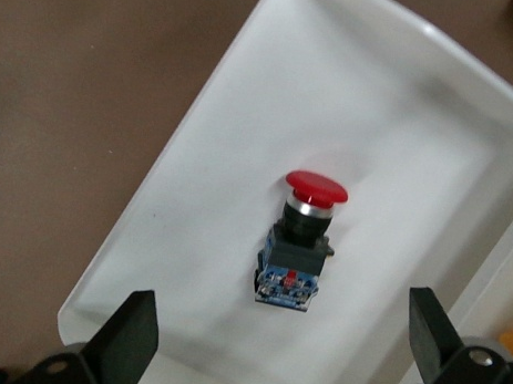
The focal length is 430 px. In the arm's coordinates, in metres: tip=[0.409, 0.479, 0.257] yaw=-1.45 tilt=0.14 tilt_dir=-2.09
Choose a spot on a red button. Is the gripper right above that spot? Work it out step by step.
Red button: pixel (306, 234)
Going straight down, the gripper lands at: (272, 200)
Offset right in the image ≈ 0.018 m
Offset up in the image ≈ -0.015 m
Image right, in the arm's axes = (cos(yaw), sin(yaw)) = (cos(-1.45), sin(-1.45)) = (0.121, -0.993)
Image up, in the arm's axes = (-sin(yaw), cos(yaw)) = (0.993, 0.121)
Move = offset right · image right + offset up · image up = 0.018 · (0.121, -0.993) + (-0.015) · (0.993, 0.121) = (-0.013, -0.020) m
Target = tip + move = (0.409, 0.479) + (-0.013, -0.020) = (0.396, 0.459) m
Length of the move = √((-0.013)² + (-0.020)²) = 0.024 m
Lined up (within 0.02 m)? 0.024 ≥ 0.02, so no
